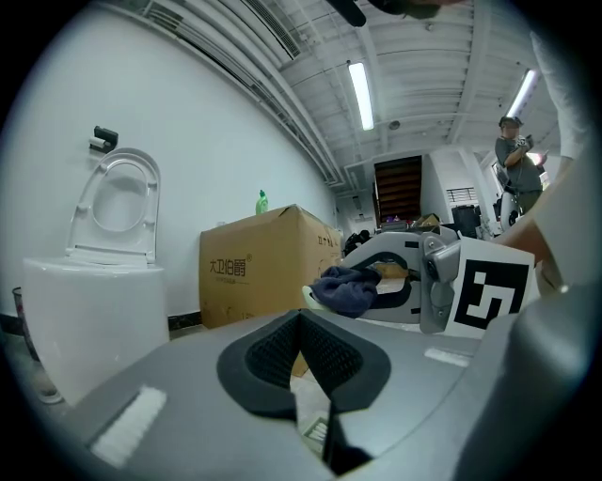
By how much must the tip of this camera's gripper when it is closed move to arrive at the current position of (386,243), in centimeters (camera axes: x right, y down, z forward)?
(8.6, -4.9, 3.2)

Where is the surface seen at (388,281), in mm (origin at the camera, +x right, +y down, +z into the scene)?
(1490, 706, 2131)

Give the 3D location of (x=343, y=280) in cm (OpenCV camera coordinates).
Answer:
(4.9, 4.6, 15.3)

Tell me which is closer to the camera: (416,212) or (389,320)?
(389,320)

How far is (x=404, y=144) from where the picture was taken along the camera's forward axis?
91.80 inches

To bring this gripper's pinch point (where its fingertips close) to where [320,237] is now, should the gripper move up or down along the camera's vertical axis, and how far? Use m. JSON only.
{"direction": "up", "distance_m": 0.064}

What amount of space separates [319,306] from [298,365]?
499 millimetres

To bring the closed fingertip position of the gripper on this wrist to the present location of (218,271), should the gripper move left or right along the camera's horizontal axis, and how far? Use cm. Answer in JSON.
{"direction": "left", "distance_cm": 44.3}

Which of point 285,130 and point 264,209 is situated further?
point 285,130

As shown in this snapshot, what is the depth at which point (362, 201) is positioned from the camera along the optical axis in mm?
4526

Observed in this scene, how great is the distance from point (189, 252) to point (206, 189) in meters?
0.486

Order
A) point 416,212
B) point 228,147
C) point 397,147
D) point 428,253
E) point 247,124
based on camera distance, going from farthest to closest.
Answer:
1. point 416,212
2. point 397,147
3. point 247,124
4. point 228,147
5. point 428,253

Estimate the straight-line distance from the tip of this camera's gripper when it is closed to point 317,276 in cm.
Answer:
45.9

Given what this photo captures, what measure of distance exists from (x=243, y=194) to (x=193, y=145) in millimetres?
603

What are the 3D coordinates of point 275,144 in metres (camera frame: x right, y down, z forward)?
(-0.353, -1.334, 1.755)

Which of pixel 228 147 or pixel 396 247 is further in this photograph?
pixel 228 147

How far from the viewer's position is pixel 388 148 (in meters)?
2.516

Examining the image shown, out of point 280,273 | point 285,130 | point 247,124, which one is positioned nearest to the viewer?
point 280,273

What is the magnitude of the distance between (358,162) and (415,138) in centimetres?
139.6

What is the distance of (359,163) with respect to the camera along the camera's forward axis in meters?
2.850

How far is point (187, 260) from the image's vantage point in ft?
2.597

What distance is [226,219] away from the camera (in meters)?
1.086

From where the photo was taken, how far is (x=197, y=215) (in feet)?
2.862

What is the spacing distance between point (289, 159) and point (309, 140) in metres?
0.555

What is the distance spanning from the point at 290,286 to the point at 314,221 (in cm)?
28.3

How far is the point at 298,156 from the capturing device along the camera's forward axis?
234.9 cm

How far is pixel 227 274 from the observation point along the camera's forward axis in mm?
645
